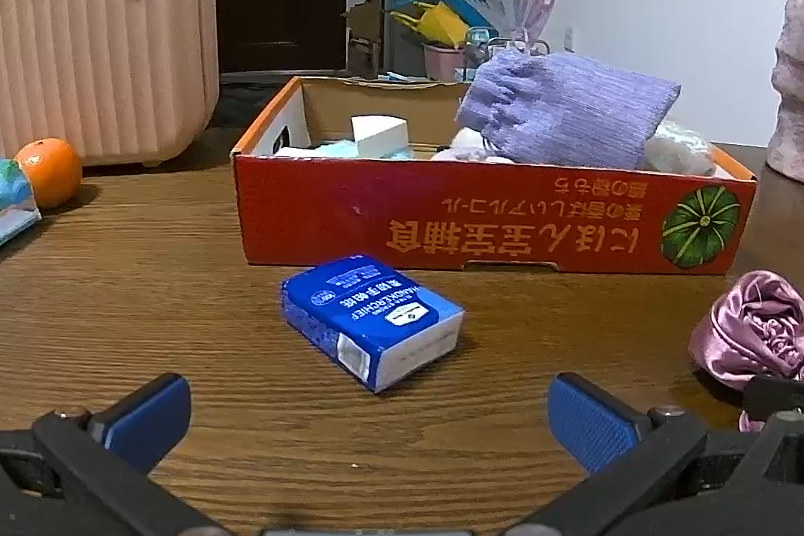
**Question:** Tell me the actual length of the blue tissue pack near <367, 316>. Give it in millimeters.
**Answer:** about 80 mm

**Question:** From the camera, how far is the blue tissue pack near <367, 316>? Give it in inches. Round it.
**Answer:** about 10 in

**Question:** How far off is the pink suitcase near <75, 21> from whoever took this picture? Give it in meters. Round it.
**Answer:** about 0.40 m

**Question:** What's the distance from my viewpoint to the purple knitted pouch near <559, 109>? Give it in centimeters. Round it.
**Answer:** about 33 cm

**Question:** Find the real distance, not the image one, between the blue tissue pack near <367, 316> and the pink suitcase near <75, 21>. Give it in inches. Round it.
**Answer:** about 14 in

